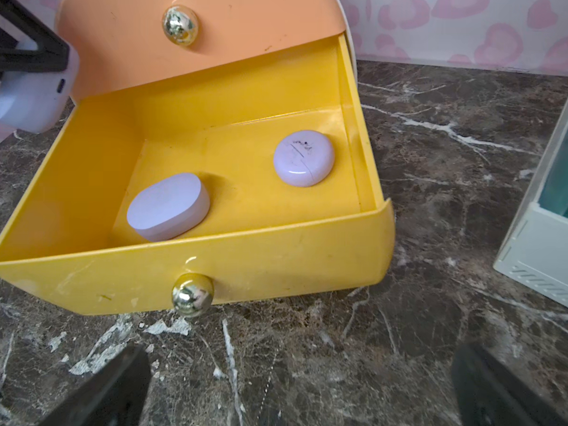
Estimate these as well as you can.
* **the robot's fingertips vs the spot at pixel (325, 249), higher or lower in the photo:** lower
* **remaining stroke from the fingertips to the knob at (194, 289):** 0.07 m
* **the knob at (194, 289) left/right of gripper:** left
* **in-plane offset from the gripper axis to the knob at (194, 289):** 0.06 m left; 0.04 m down
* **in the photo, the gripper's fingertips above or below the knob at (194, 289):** below
